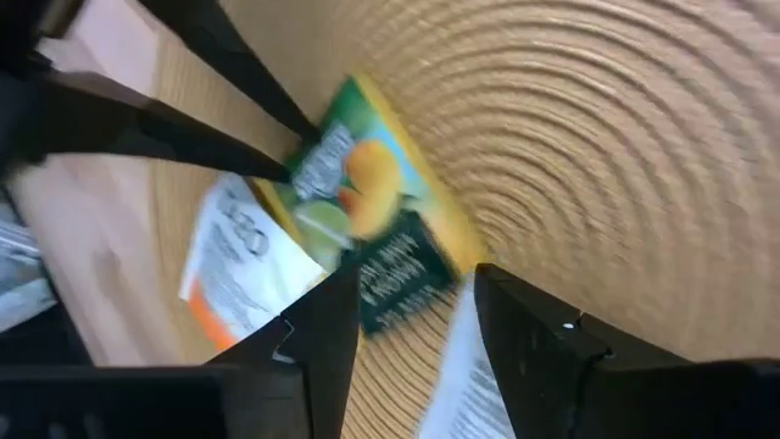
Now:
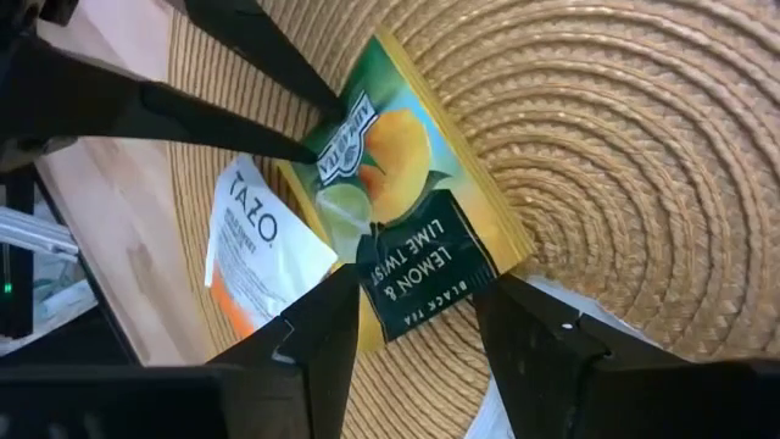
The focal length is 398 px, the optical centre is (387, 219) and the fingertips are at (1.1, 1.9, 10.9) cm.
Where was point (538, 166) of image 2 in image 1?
[491, 190]
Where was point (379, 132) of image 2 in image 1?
[356, 159]
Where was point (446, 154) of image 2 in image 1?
[414, 179]
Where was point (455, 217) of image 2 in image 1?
[424, 234]
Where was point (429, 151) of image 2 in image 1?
[400, 177]
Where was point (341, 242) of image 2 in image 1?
[322, 254]
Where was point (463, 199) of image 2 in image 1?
[429, 218]
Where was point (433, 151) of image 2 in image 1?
[403, 177]
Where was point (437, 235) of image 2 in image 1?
[412, 250]
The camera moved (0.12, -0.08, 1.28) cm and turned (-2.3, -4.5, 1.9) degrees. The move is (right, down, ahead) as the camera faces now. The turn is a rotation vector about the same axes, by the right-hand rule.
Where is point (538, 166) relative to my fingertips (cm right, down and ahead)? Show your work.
In image 1: (491, 190)
Lens distortion: small
With the camera's turn undone = (491, 190) rotated by (2.3, 4.5, -1.9) degrees = (524, 169)
Disparity in x = 524 - 538 = -14 px
Pixels from centre = 524 - 387 = 137 px
Depth = (focal length * move right - pixels from centre * move ahead) / disparity = (398 * 0.12 - 137 * 1.28) / (-14) = (47.76 - 175.36) / (-14) = -127.6 / (-14) = 9.1 cm
Right of the camera = (x - centre x) * depth / focal length = (538 - 387) * 9.1 / 398 = 3.5 cm
Down from the camera = (y - centre y) * depth / focal length = (166 - 219) * 9.1 / 398 = -1.2 cm
Offset = (right, down, depth) - fingertips = (3.5, -1.2, 9.1) - (1.1, 1.9, 10.9) = (2.4, -3.1, -1.8) cm
Between the fingers? no
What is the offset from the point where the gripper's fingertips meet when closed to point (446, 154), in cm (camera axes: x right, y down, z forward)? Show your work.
In image 1: (414, 179)
Lens distortion: small
With the camera's turn undone = (414, 179) rotated by (2.3, 4.5, -1.9) degrees = (444, 161)
Disparity in y = 161 - 154 = 7 px, too small to triangulate
Depth ≈ 10.1 cm
Right of the camera = (x - centre x) * depth / focal length = (446 - 387) * 10.1 / 398 = 1.5 cm
Down from the camera = (y - centre y) * depth / focal length = (154 - 219) * 10.1 / 398 = -1.6 cm
Offset = (right, down, depth) - fingertips = (1.5, -1.6, 10.1) - (1.1, 1.9, 10.9) = (0.4, -3.5, -0.8) cm
Between the fingers? no
